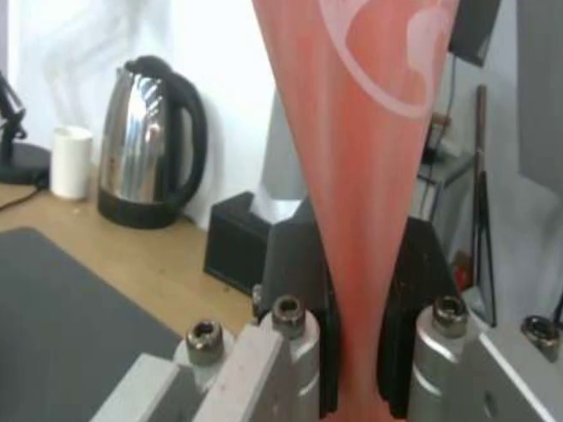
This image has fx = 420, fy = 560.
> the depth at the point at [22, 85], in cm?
roughly 119.7 cm
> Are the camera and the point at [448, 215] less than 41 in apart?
no
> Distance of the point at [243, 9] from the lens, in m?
roughly 0.785 m
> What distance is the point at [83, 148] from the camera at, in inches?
roughly 32.9 in
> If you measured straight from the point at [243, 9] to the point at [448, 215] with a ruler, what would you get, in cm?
roughly 164.2 cm
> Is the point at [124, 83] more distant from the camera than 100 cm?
no
